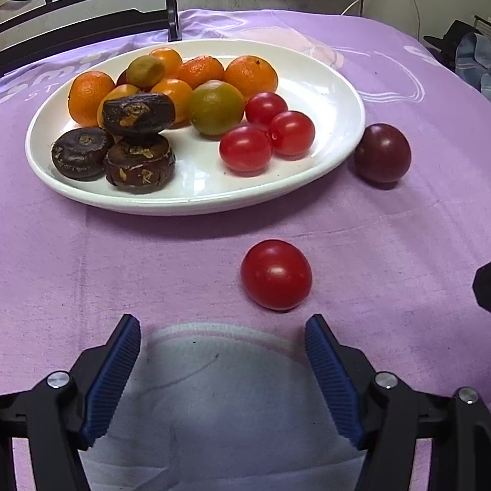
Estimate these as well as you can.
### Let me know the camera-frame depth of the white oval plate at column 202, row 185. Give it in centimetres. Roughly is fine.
Depth: 18 centimetres.

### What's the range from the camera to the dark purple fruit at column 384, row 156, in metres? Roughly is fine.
I'd say 0.17 metres.

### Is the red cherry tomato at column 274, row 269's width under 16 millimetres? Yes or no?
no

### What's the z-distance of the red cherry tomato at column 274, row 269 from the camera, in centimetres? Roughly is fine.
It's 13 centimetres away.

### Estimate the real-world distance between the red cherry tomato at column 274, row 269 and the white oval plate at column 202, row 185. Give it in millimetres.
About 76 millimetres, straight-line.

